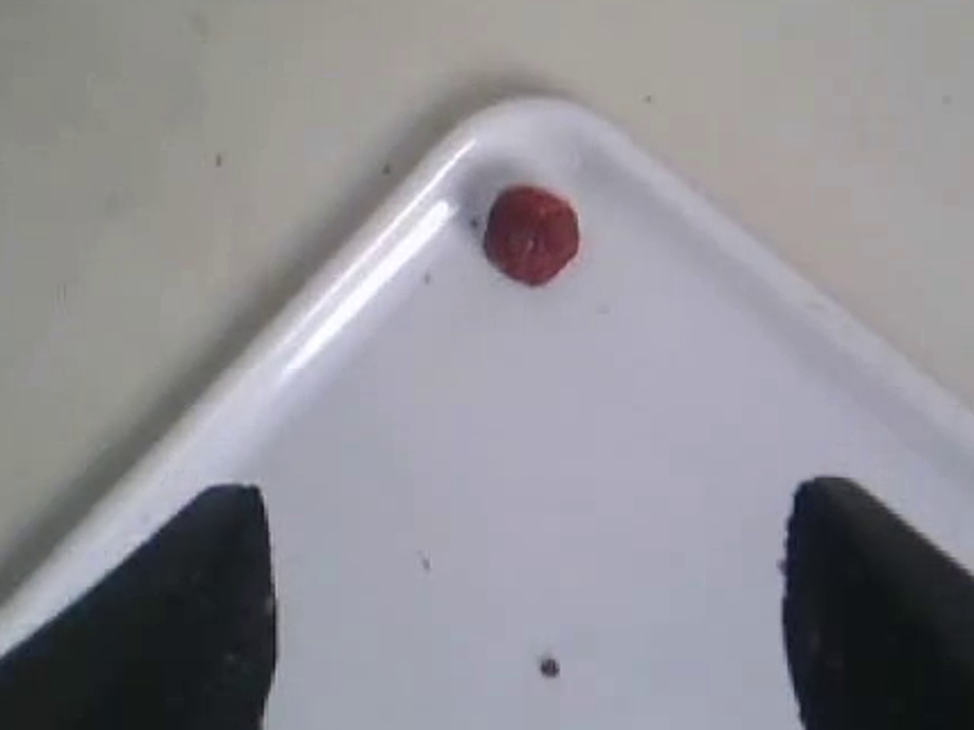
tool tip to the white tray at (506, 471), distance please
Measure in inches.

The white tray at (506, 471) is located 6.3 in from the end effector's fingertips.

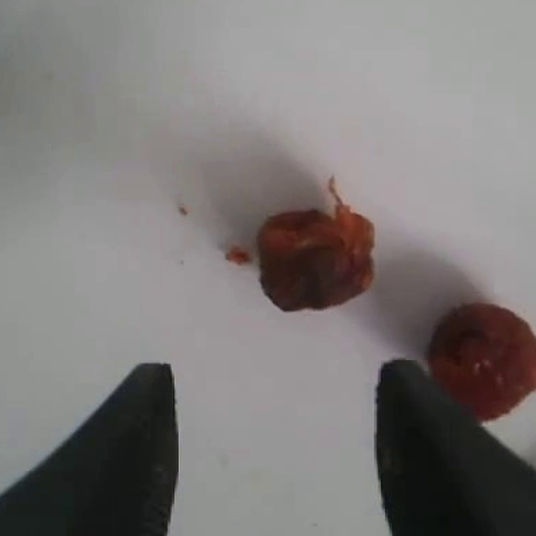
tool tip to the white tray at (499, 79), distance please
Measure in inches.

The white tray at (499, 79) is located 3.5 in from the end effector's fingertips.

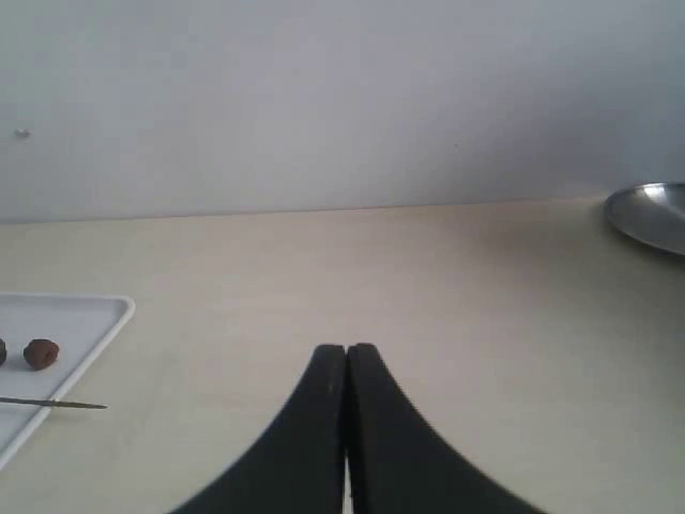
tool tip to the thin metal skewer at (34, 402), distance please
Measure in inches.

The thin metal skewer at (34, 402) is located 15.0 in from the end effector's fingertips.

